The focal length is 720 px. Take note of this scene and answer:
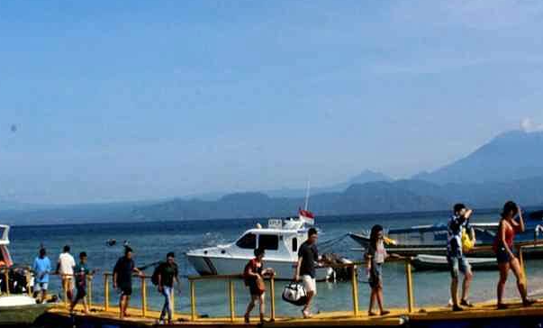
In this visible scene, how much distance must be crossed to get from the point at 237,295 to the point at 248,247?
4682 millimetres

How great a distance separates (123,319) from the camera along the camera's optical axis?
18.3m

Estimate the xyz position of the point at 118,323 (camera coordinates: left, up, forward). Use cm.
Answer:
(390, -407, 1836)

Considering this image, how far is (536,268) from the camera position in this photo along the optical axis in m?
36.0

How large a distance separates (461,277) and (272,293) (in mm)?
18110

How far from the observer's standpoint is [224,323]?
1605cm

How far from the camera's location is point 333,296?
28.3 m

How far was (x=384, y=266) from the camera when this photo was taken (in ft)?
144

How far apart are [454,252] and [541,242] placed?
159 cm

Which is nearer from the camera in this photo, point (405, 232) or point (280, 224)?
point (280, 224)

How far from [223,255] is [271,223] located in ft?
9.98

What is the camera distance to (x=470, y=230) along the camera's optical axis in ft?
50.8

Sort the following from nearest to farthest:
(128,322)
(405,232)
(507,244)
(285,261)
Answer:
(507,244) → (128,322) → (285,261) → (405,232)

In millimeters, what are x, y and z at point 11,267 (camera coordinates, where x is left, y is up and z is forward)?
(8526, -3378, 23620)

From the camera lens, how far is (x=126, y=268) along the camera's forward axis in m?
18.0

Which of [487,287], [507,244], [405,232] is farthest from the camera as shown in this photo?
[405,232]

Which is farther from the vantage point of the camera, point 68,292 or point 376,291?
point 68,292

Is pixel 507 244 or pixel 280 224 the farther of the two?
pixel 280 224

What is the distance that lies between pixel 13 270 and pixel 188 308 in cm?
598

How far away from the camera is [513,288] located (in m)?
25.6

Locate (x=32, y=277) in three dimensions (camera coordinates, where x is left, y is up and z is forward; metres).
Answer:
(7.78, -3.71, 23.50)

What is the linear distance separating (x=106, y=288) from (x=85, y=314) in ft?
3.29

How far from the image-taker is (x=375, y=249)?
45.9 ft
